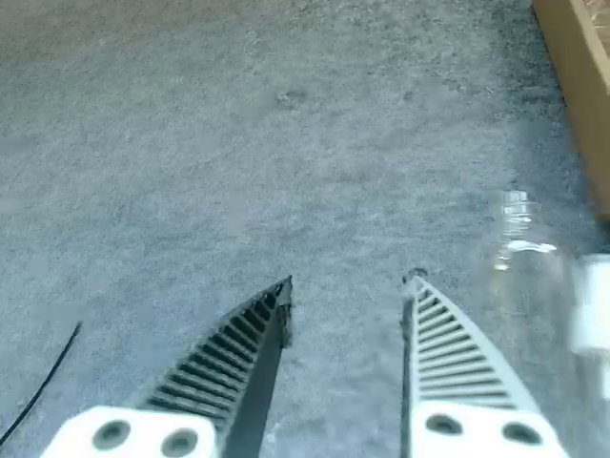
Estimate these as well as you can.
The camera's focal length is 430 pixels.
From where the picture was taken, the bottle at 515,248 is about 21 centimeters away.
Checking the spot at pixel 398,289 against the spot at pixel 129,202, the one with less depth is the spot at pixel 398,289.
The vector from the bottle at 515,248 to the spot at pixel 344,72 has a length of 15 centimeters.
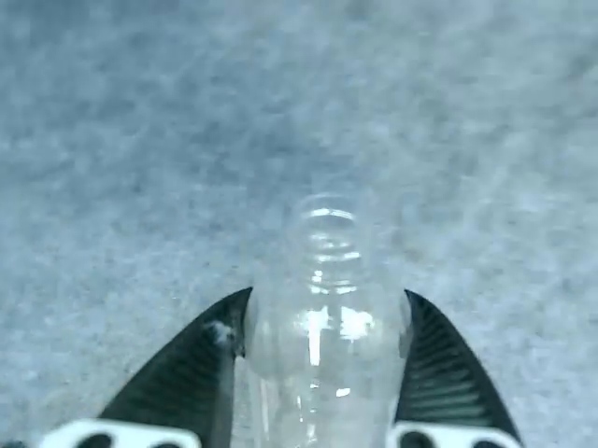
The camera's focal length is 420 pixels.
From where the picture was taken, the spot at pixel 149,318 is about 15 centimeters away.
Checking the spot at pixel 160,183 against the spot at pixel 426,395, the one with less depth is the spot at pixel 426,395.
The vector from the spot at pixel 160,183 to the spot at pixel 207,313 has a length of 5 centimeters.
